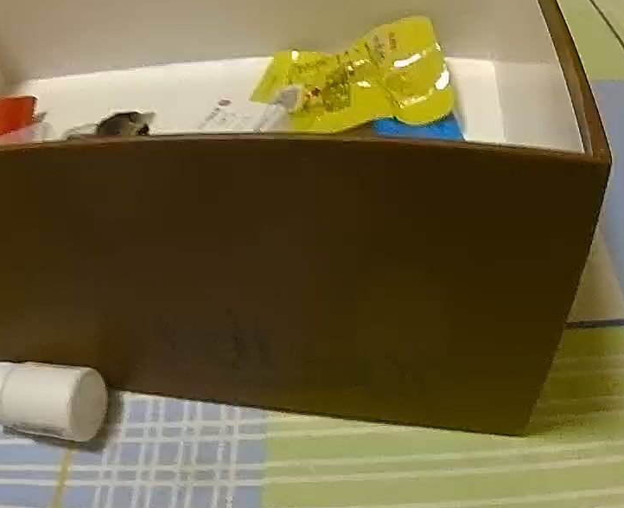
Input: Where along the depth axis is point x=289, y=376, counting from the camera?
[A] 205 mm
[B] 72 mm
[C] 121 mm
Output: [A] 205 mm
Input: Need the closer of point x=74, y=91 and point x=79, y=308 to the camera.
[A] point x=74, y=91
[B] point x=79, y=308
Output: [B] point x=79, y=308
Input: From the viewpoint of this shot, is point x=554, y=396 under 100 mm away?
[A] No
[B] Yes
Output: [A] No
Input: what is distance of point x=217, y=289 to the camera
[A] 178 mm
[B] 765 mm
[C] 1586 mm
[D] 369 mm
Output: [A] 178 mm
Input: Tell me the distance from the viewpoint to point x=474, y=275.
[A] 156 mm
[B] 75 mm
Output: [A] 156 mm
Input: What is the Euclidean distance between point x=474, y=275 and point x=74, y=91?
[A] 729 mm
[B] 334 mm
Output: [B] 334 mm
